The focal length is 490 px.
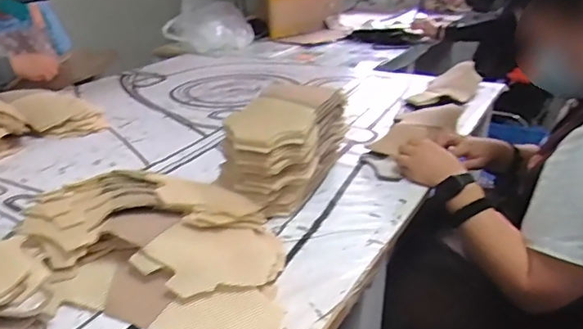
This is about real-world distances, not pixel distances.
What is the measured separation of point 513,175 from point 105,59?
125.8cm

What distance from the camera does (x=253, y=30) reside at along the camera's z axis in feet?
7.82

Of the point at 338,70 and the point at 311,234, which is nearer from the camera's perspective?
the point at 311,234

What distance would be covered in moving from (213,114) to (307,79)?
0.54 metres

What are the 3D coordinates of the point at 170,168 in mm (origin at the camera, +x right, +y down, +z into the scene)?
(-246, 7, 991)

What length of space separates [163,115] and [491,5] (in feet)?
2.67

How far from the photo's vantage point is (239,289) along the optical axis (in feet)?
1.95

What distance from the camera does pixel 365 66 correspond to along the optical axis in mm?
1828

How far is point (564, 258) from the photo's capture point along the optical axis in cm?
72.9

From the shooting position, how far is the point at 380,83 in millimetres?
1712

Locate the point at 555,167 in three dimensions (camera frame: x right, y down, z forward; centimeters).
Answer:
(39.4, 0.5, 77.1)

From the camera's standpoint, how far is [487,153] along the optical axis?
1.04m

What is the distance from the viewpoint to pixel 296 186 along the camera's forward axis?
0.79 m

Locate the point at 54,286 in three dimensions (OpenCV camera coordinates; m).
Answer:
(-0.294, 0.151, 0.587)

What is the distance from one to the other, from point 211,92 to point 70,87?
478mm

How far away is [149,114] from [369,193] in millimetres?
721

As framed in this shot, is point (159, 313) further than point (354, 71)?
No

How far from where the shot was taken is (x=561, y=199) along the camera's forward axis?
75.1 centimetres

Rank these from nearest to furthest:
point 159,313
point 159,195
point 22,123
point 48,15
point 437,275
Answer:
1. point 159,313
2. point 159,195
3. point 437,275
4. point 22,123
5. point 48,15

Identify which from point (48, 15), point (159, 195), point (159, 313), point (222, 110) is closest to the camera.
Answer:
point (159, 313)

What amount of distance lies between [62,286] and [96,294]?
46 millimetres

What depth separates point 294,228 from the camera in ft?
2.51
